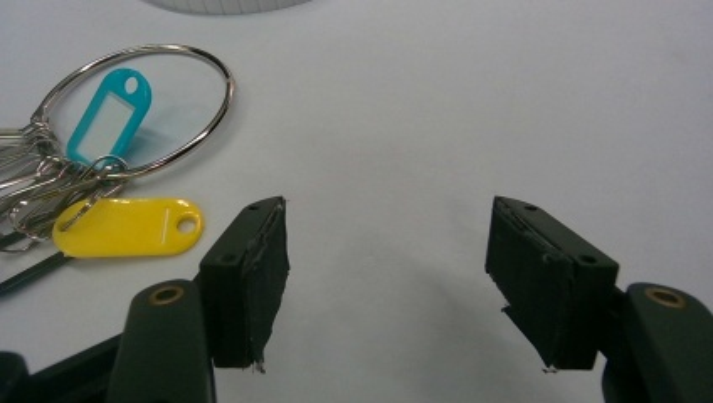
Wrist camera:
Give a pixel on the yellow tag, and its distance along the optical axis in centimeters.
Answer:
column 126, row 227, 12.9 cm
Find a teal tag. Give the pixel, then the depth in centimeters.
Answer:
column 110, row 113, 14.6 cm
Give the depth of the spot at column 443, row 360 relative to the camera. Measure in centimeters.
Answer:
11.2
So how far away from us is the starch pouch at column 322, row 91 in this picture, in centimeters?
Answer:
Starch pouch not visible.
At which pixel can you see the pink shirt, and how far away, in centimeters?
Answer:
Not in view.
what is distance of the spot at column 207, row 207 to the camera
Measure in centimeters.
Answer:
14.1
